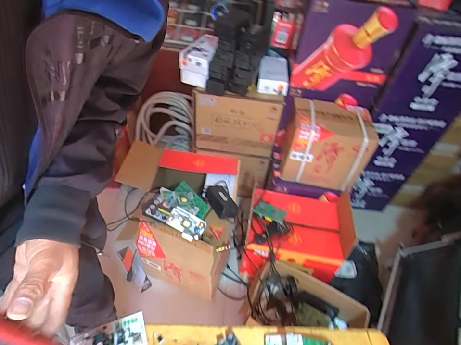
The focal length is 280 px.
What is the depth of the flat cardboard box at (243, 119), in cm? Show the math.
Edge pixels: (194, 118), (280, 118)
True size ≈ 39.1 cm
Size in the image = 280 - 194 = 86 px
Distance = focal length × true size / size in the image = 280 × 39.1 / 86 = 127.3 cm
